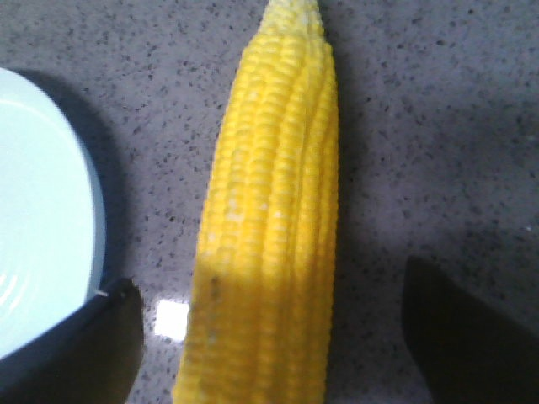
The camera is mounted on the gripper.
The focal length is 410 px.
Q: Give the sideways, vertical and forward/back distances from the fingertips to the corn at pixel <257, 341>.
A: 0.6cm left, then 1.4cm down, then 0.2cm forward
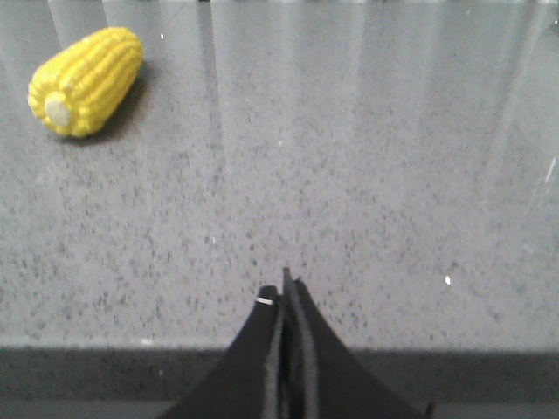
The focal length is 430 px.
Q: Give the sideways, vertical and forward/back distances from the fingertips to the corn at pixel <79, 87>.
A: 13.1cm left, then 4.0cm up, then 18.7cm forward
